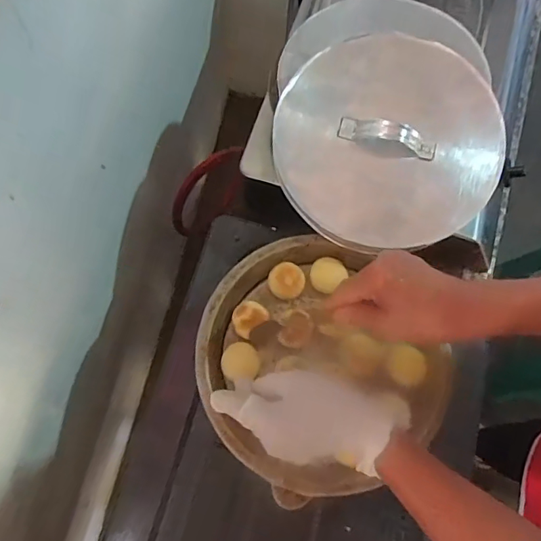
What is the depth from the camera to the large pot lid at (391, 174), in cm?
53.5
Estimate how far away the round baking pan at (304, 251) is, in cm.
51.2
